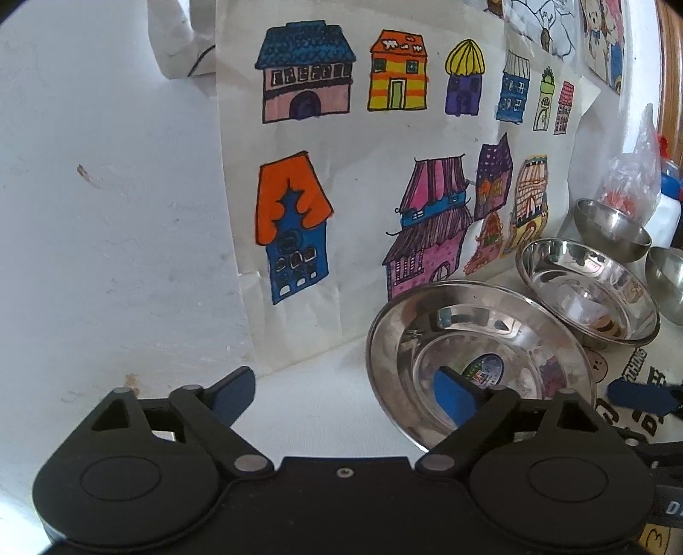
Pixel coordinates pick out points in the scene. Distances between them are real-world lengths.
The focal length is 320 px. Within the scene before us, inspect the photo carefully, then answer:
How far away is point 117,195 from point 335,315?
0.494ft

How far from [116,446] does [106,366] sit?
11.7 centimetres

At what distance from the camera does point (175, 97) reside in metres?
0.098

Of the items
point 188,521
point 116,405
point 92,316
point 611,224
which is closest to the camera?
point 188,521

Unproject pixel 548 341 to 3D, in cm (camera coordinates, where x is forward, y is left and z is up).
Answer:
(19.5, -14.7, -3.4)

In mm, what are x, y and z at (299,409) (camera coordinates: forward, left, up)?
(184, 27, -70)

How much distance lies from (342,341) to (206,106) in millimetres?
172

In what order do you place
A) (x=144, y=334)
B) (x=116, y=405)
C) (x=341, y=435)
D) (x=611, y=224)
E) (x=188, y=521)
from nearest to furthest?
1. (x=188, y=521)
2. (x=116, y=405)
3. (x=144, y=334)
4. (x=341, y=435)
5. (x=611, y=224)

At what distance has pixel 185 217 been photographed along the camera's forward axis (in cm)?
13.0

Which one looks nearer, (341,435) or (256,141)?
(256,141)

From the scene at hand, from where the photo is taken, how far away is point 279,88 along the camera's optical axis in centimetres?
11.8

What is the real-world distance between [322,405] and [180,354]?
91 mm

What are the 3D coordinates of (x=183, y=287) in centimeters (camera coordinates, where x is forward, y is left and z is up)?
(14.6, 8.1, 0.3)

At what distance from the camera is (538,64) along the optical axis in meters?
0.184

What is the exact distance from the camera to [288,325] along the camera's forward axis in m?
0.196

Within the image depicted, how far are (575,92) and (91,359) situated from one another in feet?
1.564

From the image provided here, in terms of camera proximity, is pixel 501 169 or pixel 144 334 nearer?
pixel 144 334

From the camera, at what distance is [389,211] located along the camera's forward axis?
190mm

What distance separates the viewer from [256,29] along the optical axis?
0.097 m

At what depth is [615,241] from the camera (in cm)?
28.0

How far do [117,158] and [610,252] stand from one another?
1.546 feet

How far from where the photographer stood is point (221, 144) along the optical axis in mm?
120

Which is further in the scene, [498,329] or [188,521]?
[498,329]
